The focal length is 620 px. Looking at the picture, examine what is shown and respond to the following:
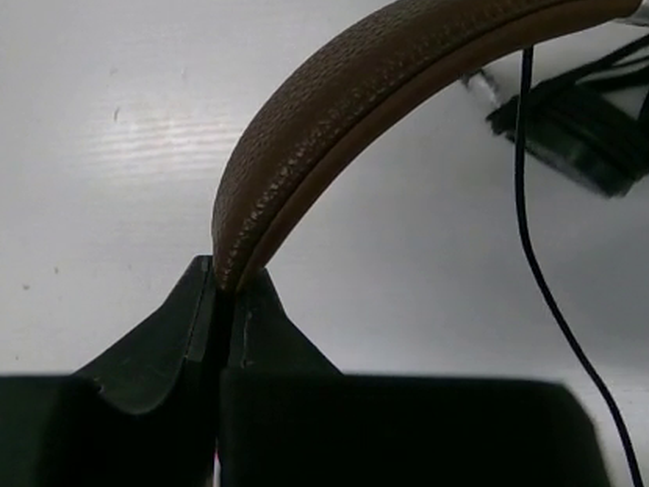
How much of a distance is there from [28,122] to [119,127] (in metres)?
0.062

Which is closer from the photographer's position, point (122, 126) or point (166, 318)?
point (166, 318)

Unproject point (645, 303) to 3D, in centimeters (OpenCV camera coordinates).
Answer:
(17.7, 3.2, 36.4)

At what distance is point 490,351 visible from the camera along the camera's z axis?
1.231 ft

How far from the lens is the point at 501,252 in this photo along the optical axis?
0.365 metres

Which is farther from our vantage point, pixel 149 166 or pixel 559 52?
pixel 149 166

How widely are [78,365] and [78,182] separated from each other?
0.122m

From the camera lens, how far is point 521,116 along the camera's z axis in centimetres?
30.3

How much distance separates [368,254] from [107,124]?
18.0 centimetres

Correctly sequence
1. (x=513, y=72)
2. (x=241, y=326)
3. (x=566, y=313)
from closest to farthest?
(x=241, y=326), (x=513, y=72), (x=566, y=313)

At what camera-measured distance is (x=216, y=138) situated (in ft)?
1.200

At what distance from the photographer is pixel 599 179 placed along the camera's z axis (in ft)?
0.987

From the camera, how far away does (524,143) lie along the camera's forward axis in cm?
32.0

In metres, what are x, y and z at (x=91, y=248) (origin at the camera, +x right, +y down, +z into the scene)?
(-0.150, 0.003, 0.383)

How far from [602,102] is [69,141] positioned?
0.300 meters

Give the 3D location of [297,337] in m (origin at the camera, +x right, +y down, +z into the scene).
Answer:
(-0.004, 0.015, 0.097)

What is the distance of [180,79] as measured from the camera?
0.361 meters

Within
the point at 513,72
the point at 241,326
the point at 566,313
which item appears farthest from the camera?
the point at 566,313

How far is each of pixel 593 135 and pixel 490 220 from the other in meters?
0.086

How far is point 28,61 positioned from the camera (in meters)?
0.366

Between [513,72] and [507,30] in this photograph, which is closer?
[507,30]

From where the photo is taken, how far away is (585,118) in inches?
11.45

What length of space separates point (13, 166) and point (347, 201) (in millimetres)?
217
